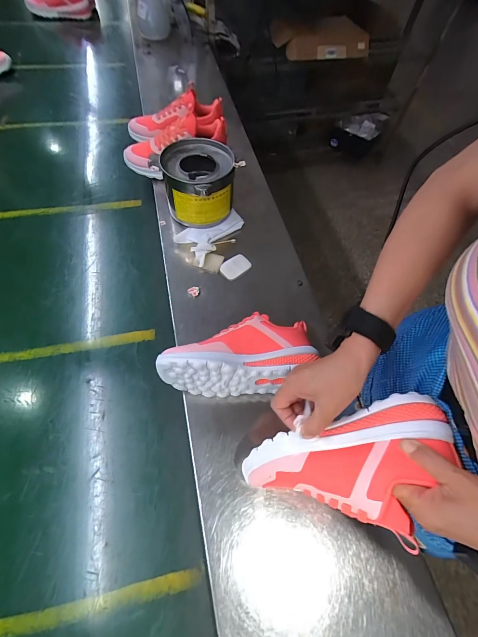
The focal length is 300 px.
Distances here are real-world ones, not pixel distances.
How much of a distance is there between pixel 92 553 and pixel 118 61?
139.9 centimetres

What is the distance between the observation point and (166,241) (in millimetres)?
613

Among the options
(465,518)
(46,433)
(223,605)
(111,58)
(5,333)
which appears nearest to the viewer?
(465,518)

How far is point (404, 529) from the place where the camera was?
0.916ft

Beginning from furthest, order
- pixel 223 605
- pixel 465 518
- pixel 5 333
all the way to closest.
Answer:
pixel 5 333
pixel 223 605
pixel 465 518

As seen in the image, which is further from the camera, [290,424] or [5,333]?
[5,333]

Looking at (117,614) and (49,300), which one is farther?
(49,300)

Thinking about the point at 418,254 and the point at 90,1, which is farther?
the point at 90,1

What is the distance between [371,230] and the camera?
1613 millimetres

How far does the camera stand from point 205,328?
522 mm

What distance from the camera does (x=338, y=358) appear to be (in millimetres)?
313

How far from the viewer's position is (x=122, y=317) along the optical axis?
0.550 meters

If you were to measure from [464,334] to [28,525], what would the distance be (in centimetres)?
53.8

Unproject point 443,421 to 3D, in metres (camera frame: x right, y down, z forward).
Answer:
(0.202, 0.101, 0.295)

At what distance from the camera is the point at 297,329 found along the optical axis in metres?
0.467

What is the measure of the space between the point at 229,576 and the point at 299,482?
154mm

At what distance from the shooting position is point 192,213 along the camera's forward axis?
1.923ft

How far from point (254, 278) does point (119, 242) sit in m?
0.293

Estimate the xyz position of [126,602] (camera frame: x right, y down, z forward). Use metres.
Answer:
(-0.137, 0.343, 0.361)

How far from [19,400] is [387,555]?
1.850 feet

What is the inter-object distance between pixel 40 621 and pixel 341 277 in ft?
4.824

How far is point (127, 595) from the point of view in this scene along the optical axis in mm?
365

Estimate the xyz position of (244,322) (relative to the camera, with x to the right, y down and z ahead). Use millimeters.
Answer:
(8, 6, 459)
